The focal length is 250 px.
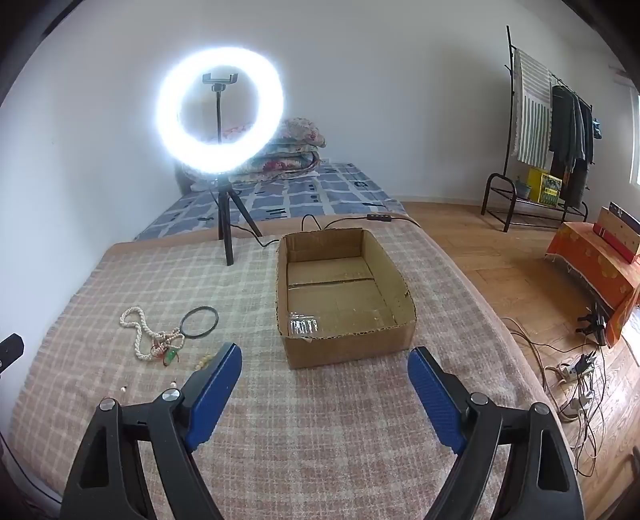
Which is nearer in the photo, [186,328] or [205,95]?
[186,328]

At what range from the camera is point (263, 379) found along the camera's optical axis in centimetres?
28.5

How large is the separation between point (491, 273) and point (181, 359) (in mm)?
1262

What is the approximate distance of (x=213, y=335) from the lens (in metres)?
0.343

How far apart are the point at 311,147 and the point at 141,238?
88.7cm

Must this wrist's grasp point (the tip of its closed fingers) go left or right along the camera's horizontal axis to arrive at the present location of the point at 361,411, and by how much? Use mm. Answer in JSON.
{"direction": "right", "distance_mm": 43}

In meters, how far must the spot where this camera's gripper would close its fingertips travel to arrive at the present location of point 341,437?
0.164

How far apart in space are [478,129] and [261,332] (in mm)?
2173

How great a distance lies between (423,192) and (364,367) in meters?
1.857

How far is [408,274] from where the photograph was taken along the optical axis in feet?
1.488

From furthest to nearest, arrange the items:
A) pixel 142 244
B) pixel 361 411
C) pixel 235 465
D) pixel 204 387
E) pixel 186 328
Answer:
1. pixel 142 244
2. pixel 186 328
3. pixel 361 411
4. pixel 235 465
5. pixel 204 387

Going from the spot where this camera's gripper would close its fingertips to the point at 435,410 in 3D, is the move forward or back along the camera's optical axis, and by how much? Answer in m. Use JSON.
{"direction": "back", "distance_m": 0.054}

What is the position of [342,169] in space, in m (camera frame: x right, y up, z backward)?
(0.120, 0.659, -1.385)

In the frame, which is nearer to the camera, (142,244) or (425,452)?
(425,452)

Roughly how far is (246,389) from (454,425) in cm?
26.7

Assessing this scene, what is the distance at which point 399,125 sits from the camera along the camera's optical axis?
146.3 cm

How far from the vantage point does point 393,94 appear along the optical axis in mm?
1319

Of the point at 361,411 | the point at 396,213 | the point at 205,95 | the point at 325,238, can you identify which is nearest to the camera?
the point at 361,411

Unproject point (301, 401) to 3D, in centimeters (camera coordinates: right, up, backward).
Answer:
(-2.4, -14.3, -26.0)

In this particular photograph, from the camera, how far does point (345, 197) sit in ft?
2.994

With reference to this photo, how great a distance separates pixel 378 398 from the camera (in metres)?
0.259

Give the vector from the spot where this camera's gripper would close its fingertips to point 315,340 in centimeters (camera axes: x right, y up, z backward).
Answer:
(-0.8, -3.0, -12.9)

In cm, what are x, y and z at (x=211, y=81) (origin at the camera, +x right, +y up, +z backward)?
(-21.2, 37.9, -32.3)

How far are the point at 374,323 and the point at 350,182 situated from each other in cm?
94.8

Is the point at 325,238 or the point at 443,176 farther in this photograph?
the point at 443,176

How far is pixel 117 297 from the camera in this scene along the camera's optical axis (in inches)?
16.24

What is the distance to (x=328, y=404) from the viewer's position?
25.7 cm
